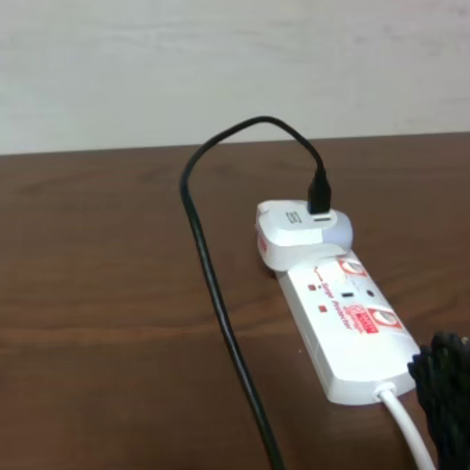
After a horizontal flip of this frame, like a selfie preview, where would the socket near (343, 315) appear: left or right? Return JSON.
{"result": "left"}
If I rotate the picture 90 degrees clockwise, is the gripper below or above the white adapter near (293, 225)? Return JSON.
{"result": "above"}
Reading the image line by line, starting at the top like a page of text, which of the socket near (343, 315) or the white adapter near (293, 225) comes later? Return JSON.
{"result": "the socket"}
